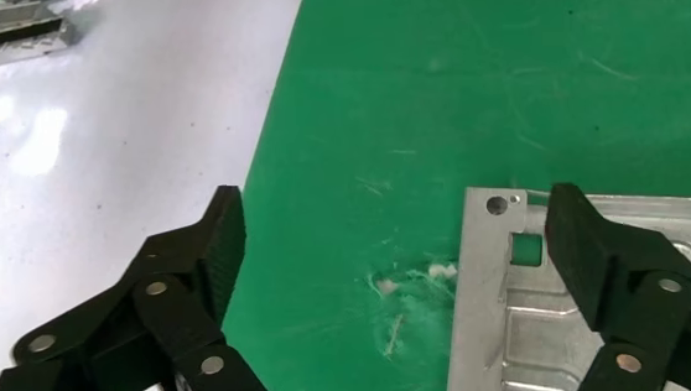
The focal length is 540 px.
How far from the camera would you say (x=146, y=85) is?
471 mm

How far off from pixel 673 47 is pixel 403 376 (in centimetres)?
19.0

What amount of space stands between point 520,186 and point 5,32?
541 millimetres

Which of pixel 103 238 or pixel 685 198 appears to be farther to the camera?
pixel 103 238

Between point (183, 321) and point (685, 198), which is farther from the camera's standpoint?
point (685, 198)

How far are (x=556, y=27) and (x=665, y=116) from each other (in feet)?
0.224

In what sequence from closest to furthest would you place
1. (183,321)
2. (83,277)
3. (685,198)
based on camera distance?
(183,321) < (685,198) < (83,277)

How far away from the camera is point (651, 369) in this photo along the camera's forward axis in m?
0.086

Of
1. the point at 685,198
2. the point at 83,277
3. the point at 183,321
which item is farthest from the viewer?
the point at 83,277

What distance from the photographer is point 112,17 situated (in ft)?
1.733

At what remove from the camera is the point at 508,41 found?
0.868 ft

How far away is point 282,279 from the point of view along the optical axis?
0.245 meters

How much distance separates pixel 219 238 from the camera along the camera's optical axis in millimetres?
136

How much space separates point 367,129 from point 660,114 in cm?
13.1

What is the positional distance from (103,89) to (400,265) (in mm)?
372

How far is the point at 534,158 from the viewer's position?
0.236 meters

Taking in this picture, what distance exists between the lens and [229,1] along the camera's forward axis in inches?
19.28

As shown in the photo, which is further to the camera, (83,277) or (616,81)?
(83,277)

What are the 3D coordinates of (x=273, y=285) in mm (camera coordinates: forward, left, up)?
(246, 32, -40)

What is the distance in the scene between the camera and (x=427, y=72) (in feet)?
0.886

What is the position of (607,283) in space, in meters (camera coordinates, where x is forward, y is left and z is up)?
(0.121, -0.059, -0.020)

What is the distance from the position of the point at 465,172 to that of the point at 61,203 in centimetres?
34.5

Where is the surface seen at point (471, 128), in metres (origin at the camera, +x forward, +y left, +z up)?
(0.251, -0.059, 0.032)
